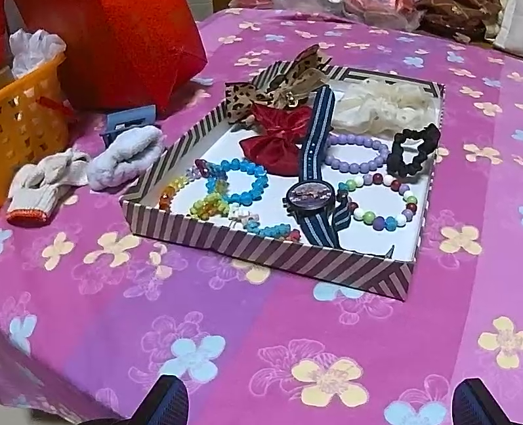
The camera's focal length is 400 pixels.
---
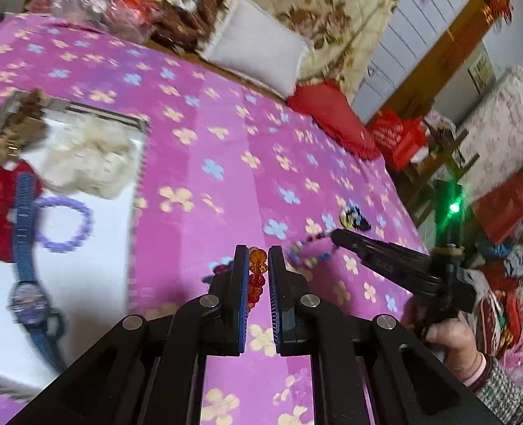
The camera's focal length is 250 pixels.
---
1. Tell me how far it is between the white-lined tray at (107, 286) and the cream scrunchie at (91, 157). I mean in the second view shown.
13.5 centimeters
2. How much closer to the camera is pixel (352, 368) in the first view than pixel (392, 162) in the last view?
102.2 centimeters
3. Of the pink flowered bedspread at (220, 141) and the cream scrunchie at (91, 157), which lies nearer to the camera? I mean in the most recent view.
The cream scrunchie
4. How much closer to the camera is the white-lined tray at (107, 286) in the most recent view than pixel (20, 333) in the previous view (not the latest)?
7.6 centimeters
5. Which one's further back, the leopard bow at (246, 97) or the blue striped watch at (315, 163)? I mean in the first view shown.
The leopard bow
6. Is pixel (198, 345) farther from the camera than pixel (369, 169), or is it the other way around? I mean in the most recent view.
Pixel (369, 169)
